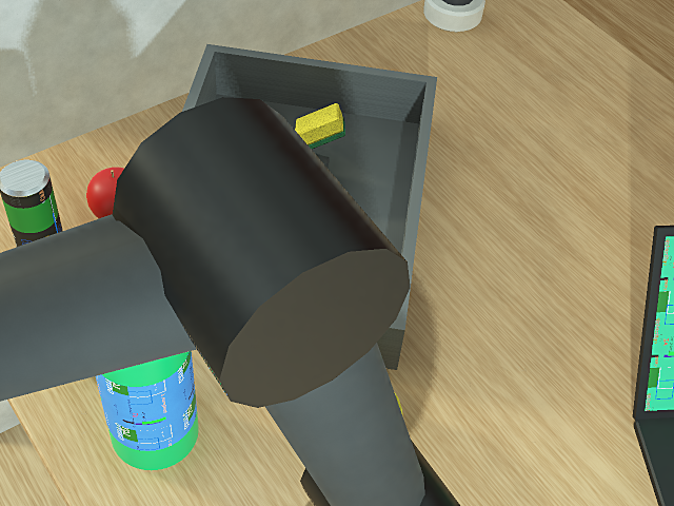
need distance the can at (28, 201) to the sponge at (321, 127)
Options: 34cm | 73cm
34cm
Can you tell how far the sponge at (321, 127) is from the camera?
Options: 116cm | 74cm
116cm
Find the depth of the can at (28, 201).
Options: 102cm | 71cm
102cm
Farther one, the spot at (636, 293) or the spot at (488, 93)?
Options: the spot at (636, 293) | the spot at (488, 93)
the spot at (488, 93)
